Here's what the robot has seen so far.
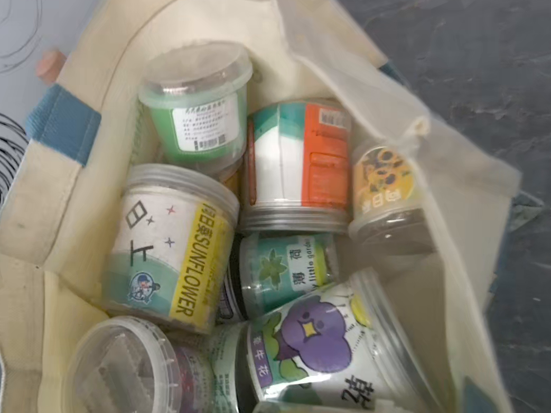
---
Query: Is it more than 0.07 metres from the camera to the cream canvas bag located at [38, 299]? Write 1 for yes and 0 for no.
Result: 1
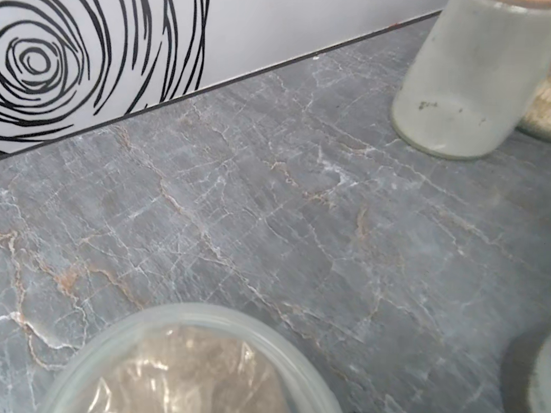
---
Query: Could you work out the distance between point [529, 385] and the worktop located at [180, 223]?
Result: 0.155 metres
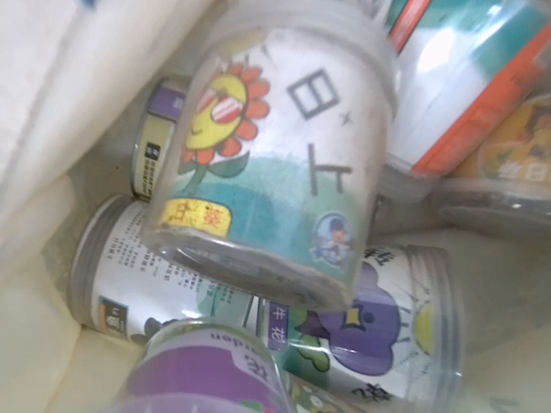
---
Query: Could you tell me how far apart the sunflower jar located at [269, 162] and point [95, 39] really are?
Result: 0.059 metres
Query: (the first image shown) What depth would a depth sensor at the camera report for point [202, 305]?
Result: 0.202 metres
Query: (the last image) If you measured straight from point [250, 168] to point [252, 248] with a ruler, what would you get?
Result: 0.024 metres
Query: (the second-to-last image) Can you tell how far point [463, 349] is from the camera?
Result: 0.170 metres
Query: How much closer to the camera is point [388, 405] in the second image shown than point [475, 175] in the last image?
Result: 0.054 metres
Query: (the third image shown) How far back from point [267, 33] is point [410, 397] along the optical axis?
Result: 0.039 metres
